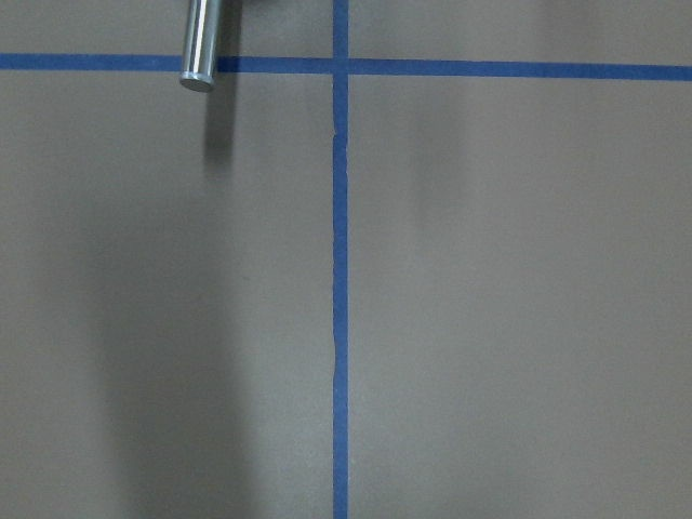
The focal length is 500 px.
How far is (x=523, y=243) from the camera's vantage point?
33.9 centimetres

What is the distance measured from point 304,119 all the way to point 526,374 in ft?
0.752

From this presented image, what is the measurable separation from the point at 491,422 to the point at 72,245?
303 millimetres

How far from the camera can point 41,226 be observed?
0.319m

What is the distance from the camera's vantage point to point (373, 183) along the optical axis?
33.0 centimetres

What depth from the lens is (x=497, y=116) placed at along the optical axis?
1.091 feet

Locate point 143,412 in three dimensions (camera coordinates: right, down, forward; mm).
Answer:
(-135, 103, 331)

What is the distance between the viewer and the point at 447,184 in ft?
1.094

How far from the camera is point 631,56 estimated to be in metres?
0.335

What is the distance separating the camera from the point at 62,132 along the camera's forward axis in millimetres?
316

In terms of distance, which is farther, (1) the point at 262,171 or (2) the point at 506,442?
(2) the point at 506,442

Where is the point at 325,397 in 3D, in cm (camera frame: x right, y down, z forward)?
(-1.4, 9.4, 33.9)

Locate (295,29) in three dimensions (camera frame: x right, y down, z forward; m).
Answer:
(-0.033, -0.146, 0.320)

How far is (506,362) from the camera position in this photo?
345 mm

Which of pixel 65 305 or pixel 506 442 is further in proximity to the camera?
pixel 506 442

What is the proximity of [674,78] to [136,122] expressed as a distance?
35.8 cm

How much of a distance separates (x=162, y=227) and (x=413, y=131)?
0.575ft

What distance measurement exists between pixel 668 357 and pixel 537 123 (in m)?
0.189

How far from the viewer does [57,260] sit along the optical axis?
32.1 cm

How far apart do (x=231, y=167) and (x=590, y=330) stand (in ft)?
0.879
